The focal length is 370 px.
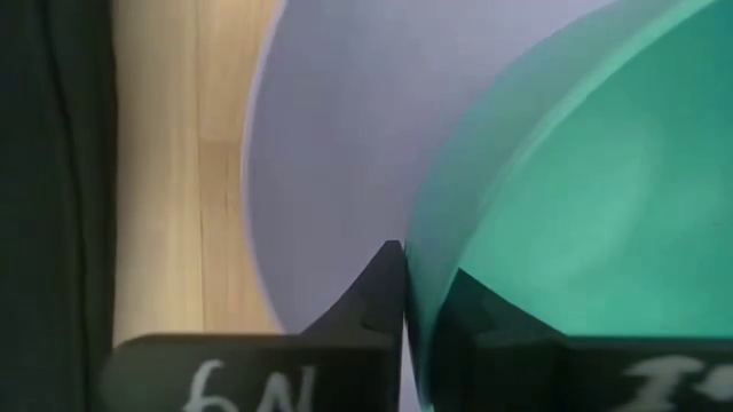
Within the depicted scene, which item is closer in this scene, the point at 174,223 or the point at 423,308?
the point at 423,308

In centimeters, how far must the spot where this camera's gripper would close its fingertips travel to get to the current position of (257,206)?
5.5

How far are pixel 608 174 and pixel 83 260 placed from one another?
0.18 metres

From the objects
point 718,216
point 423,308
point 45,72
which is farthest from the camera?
point 718,216

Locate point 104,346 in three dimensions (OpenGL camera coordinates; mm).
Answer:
(-101, -54, -142)

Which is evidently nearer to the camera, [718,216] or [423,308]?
[423,308]

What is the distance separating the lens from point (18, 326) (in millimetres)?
127

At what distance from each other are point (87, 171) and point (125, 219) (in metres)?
0.03

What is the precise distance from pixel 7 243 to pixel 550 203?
176 millimetres

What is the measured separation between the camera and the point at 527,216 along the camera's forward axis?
0.12 meters

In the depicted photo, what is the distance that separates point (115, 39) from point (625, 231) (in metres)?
0.19

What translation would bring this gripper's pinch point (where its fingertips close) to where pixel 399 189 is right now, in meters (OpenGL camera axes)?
(0.003, 0.026, -0.045)

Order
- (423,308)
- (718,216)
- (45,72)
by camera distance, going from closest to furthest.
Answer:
(423,308)
(45,72)
(718,216)

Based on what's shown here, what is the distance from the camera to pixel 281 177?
0.422ft

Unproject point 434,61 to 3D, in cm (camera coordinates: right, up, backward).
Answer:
(2.6, 5.6, -14.2)

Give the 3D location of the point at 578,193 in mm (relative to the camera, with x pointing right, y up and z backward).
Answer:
(71, 4, -123)

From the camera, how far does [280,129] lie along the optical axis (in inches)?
4.85

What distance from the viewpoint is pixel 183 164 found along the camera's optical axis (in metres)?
0.14

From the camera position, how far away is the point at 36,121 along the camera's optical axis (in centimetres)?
10.8

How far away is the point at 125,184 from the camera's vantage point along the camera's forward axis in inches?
5.26

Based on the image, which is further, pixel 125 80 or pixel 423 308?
pixel 125 80

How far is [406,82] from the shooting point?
0.462 feet

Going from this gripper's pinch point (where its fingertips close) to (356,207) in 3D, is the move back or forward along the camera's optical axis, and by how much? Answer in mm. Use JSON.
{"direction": "forward", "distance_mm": 41}

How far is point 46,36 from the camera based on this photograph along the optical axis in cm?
10.1

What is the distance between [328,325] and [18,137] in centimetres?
11.4

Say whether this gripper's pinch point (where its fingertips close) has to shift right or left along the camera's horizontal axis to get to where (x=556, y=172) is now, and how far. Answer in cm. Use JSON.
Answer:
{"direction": "right", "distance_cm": 5.0}

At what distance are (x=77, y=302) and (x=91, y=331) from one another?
0.047ft
